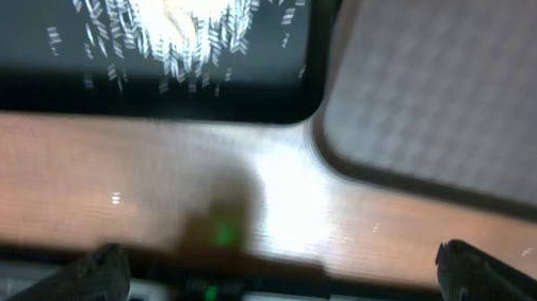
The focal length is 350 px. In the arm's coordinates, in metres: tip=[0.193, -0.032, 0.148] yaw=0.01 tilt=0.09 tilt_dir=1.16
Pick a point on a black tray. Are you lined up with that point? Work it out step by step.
Black tray: at (2, 72)
Where the gripper would land: (272, 117)
Gap right in the image ≈ -0.181 m
Gap up in the image ≈ 0.022 m
Image right, in the arm's axes = (cos(yaw), sin(yaw)) = (cos(0.01), sin(0.01)) = (1.000, 0.010)
Image up, in the arm's axes = (-sin(yaw), cos(yaw)) = (-0.010, 1.000)
Move = gap right · image right + gap up · image up = -0.181 · (1.000, 0.010) + 0.022 · (-0.010, 1.000) = (-0.181, 0.020) m
New position = tip + move = (0.193, -0.032) + (-0.181, 0.020) = (0.012, -0.012) m
Distance to move = √((-0.181)² + 0.020²) = 0.182 m
Lined up (within 0.02 m)? 0.182 ≥ 0.02, so no
